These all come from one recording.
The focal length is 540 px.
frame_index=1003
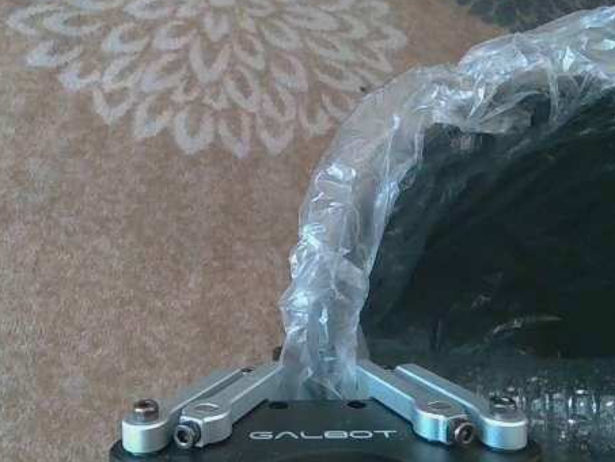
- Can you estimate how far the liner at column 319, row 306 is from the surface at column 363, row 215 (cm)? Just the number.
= 3.0
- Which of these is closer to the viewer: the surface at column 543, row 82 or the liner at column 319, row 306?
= liner at column 319, row 306
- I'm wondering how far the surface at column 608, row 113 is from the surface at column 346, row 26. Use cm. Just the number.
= 50.2
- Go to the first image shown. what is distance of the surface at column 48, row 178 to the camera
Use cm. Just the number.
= 47.0
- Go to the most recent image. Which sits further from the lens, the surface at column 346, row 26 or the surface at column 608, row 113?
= surface at column 346, row 26
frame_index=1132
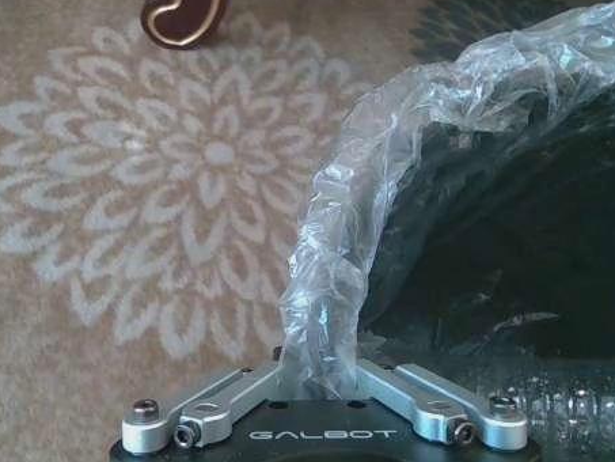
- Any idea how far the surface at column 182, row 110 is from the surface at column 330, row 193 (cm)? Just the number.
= 47.1
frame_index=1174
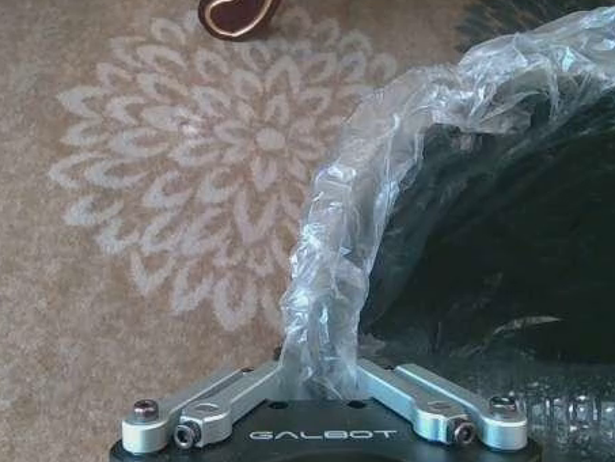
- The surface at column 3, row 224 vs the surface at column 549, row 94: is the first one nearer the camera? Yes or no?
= No.
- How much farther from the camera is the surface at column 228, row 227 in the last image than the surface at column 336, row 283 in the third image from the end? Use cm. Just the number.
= 37.6
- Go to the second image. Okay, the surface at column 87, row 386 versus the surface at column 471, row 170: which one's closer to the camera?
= surface at column 471, row 170
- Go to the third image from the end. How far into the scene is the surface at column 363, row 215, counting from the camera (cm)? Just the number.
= 16.2
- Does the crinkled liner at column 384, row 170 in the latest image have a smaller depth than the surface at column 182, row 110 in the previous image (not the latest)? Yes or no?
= Yes.
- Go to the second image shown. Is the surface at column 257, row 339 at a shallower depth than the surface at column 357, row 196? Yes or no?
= No.
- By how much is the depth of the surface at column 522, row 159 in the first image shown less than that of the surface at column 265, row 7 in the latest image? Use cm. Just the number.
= 40.6
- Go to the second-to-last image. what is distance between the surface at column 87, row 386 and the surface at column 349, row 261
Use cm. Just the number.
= 35.6
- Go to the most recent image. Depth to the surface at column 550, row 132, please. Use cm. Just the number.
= 20.2
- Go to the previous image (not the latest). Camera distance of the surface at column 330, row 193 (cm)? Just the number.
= 15.7
